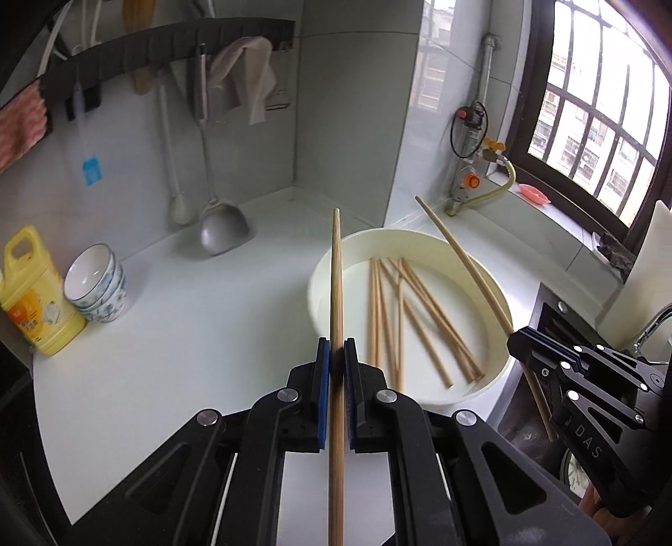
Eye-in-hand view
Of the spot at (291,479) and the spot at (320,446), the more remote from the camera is the spot at (291,479).
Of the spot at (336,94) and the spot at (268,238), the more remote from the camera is the spot at (268,238).
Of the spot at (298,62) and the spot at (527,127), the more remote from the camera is the spot at (527,127).
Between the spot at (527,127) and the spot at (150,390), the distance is one thousand twenty-three millimetres.
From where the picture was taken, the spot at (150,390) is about two hundred sixty millimetres away.
